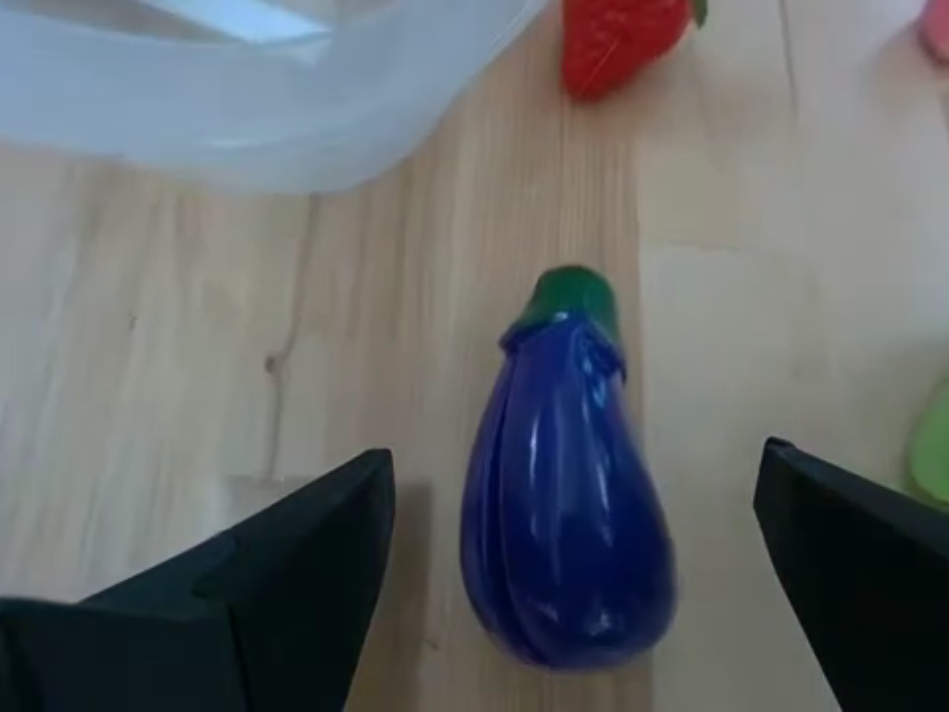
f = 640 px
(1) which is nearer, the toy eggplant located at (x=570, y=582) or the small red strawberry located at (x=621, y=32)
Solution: That would be the toy eggplant.
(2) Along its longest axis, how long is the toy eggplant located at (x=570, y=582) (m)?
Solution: I'd say 0.058m.
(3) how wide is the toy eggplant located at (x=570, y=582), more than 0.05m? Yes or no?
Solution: No.
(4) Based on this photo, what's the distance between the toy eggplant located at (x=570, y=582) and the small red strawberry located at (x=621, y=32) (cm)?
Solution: Around 12.2cm, point to point.
